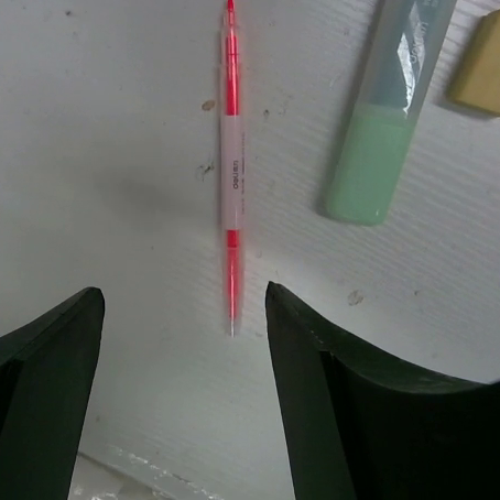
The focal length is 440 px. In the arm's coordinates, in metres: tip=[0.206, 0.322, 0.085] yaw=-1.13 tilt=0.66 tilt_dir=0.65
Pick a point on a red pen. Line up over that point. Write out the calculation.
Red pen: at (232, 125)
Spot straight below the gripper: (207, 252)
Gap right in the image ≈ 0.013 m
Gap up in the image ≈ 0.057 m
Image right, in the arm's axes = (cos(yaw), sin(yaw)) = (cos(-1.13), sin(-1.13)) = (0.427, -0.904)
Image up, in the arm's axes = (-sin(yaw), cos(yaw)) = (0.904, 0.427)
Move = gap right * image right + gap up * image up = 0.013 * (0.427, -0.904) + 0.057 * (0.904, 0.427) = (0.057, 0.013) m
Target = tip + move = (0.206, 0.322) + (0.057, 0.013) = (0.263, 0.335) m
Length of the move = sqrt(0.057^2 + 0.013^2) = 0.058 m
Lined up before moving (within 0.02 m)? 0.058 >= 0.02, so no
